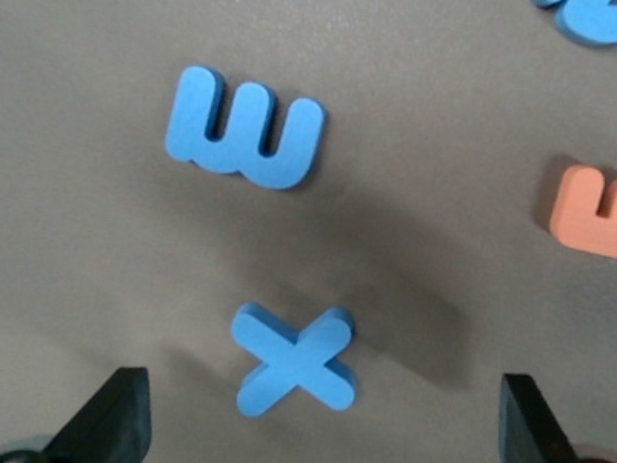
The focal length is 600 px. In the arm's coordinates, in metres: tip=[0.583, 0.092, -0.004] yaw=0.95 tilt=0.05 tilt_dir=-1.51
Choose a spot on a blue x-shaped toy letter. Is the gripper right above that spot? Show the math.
Blue x-shaped toy letter: pixel (299, 360)
Going straight down, the gripper lands at: (325, 401)
Error right in the image: about -0.006 m
Error up in the image: about 0.015 m
Image right, in the arm's axes = (cos(yaw), sin(yaw)) = (cos(0.95), sin(0.95)) = (0.582, 0.813)
Image up, in the arm's axes = (-sin(yaw), cos(yaw)) = (-0.813, 0.582)
Move = error right * image right + error up * image up = -0.006 * (0.582, 0.813) + 0.015 * (-0.813, 0.582) = (-0.016, 0.004) m
Target = tip + move = (0.583, 0.092) + (-0.016, 0.004) = (0.567, 0.096) m
Distance to move = sqrt((-0.016)^2 + 0.004^2) = 0.016 m
Lined up (within 0.02 m)? 0.016 < 0.02, so yes
